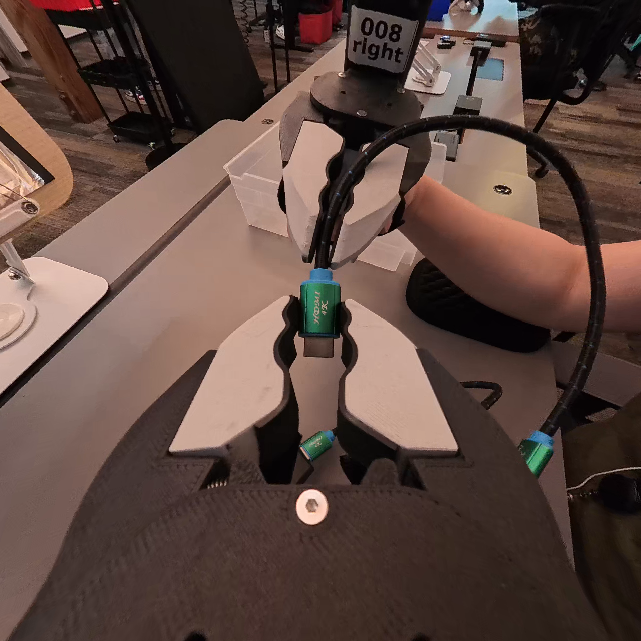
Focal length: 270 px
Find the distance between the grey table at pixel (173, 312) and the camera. 36.7 centimeters.
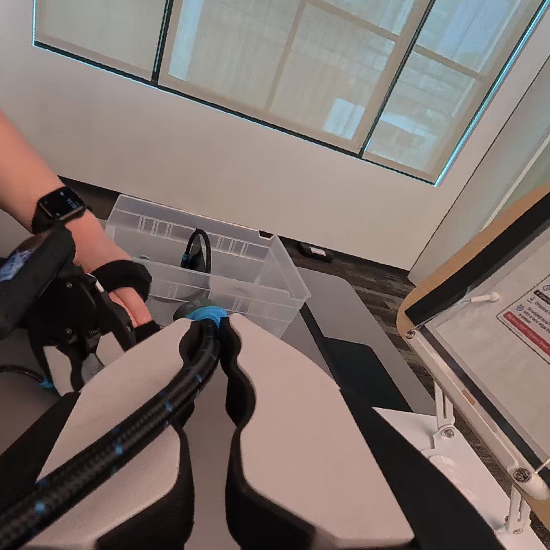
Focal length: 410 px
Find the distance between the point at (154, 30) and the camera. 263.8 centimeters.
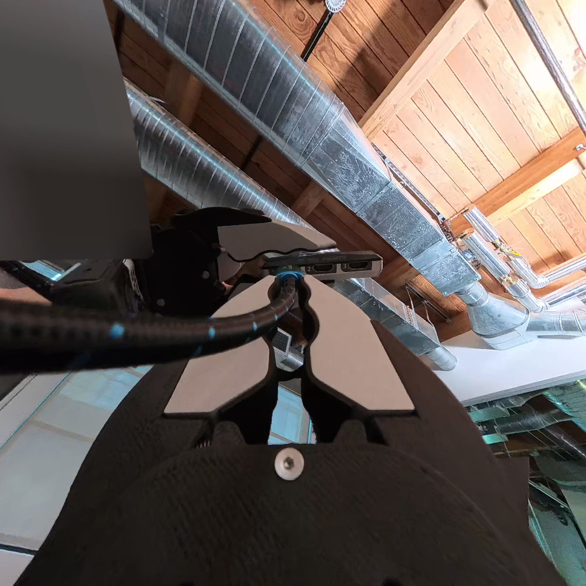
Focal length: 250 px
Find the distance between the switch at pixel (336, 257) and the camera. 18.1 centimeters.
